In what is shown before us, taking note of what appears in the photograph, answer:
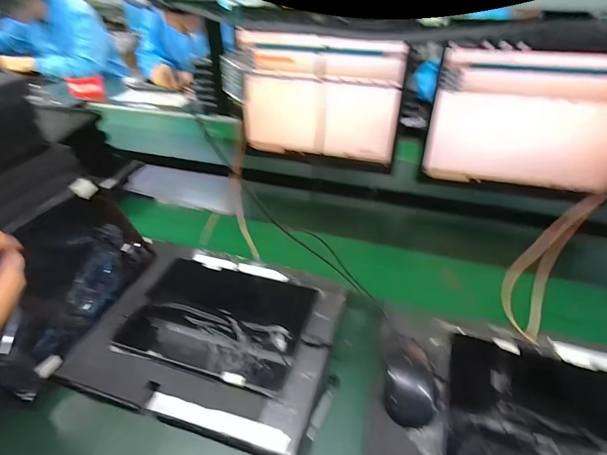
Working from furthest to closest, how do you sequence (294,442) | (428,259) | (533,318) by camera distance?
(428,259) > (533,318) > (294,442)

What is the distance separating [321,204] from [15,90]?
0.589m

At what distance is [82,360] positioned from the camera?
472 mm

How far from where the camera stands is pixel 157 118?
1021mm

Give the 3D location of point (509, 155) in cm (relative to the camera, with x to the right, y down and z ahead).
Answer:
(39.6, -13.7, 67.5)

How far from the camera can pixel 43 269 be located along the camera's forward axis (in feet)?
1.568

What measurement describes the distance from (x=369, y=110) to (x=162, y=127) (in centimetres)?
62.9

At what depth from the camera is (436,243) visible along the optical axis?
77.7cm

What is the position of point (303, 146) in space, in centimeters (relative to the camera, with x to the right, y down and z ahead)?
(0.1, -18.5, 81.0)

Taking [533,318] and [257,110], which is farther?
[257,110]

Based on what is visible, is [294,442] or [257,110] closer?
[294,442]

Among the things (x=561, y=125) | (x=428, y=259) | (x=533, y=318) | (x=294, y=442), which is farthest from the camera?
(x=428, y=259)

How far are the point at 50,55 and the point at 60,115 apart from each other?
109.4 cm

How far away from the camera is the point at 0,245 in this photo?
12.75 inches

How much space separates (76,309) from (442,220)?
0.691m

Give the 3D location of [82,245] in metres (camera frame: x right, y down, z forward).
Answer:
(-0.323, 0.027, 0.524)

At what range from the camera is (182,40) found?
1.530 metres

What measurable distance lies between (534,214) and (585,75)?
0.242m

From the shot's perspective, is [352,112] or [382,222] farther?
[382,222]

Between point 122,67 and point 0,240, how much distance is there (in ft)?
6.102

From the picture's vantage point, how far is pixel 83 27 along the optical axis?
165.6 centimetres

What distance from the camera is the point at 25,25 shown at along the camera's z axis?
4.813 feet

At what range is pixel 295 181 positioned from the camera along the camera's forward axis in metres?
0.854
